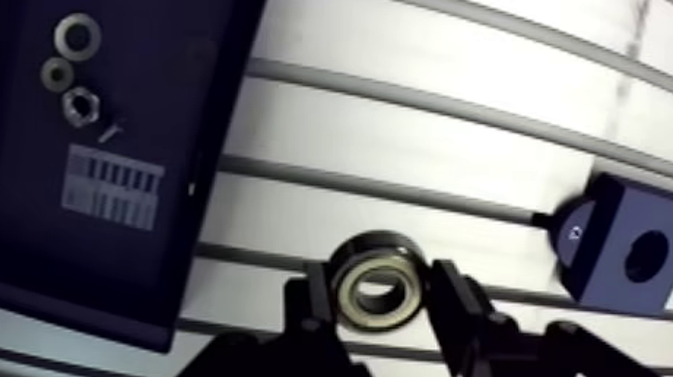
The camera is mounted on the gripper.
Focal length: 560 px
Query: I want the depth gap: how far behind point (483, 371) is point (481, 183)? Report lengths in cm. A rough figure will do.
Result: About 18 centimeters
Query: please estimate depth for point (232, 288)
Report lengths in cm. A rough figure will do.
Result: About 30 centimeters
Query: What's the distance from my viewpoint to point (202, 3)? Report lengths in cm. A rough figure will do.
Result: About 24 centimeters
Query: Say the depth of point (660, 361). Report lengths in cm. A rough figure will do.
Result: About 37 centimeters
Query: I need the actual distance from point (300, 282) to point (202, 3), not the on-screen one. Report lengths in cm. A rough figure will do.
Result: About 14 centimeters
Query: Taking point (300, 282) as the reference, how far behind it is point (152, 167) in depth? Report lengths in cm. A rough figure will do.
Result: About 10 centimeters
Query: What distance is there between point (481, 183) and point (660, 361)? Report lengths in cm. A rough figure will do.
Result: About 23 centimeters
